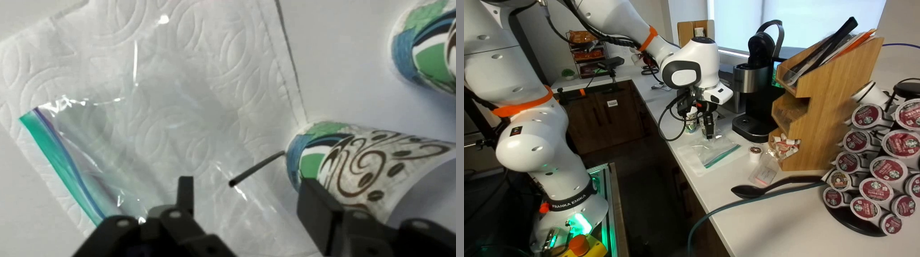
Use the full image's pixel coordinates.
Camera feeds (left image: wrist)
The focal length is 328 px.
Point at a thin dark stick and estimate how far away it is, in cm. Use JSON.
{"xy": [257, 169], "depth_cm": 24.9}
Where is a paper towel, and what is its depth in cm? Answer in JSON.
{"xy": [14, 74], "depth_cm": 19.5}
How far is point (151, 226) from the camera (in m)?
0.123
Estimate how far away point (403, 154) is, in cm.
15.4
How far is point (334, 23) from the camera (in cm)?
22.1
